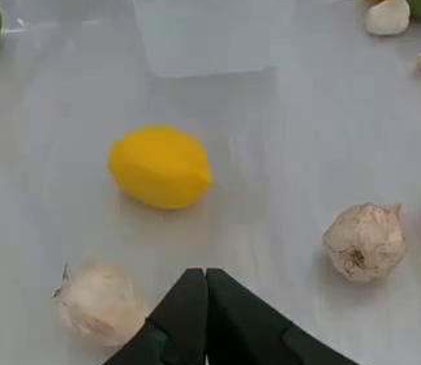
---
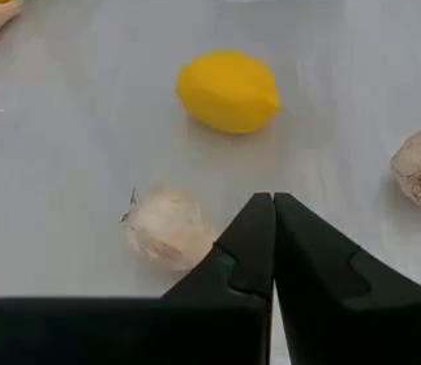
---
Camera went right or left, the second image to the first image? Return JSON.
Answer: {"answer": "right"}
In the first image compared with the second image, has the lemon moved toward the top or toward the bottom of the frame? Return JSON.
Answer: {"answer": "toward the bottom"}
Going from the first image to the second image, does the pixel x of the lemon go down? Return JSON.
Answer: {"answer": "no"}
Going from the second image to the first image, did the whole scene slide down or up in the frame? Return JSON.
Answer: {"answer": "down"}
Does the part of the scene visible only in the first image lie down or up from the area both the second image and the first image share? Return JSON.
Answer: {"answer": "up"}
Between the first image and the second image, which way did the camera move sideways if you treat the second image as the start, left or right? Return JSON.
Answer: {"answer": "right"}
